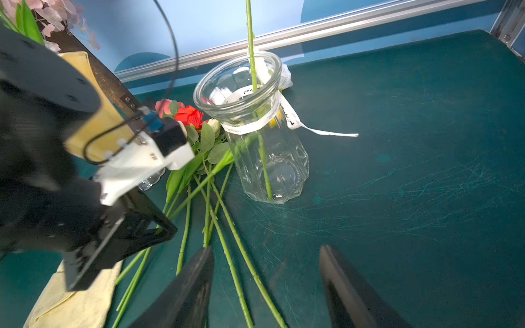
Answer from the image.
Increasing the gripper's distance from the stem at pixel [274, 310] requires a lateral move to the left.
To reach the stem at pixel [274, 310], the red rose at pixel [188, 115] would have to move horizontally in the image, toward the right.
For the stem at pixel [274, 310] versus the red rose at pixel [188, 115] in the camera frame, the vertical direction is down.
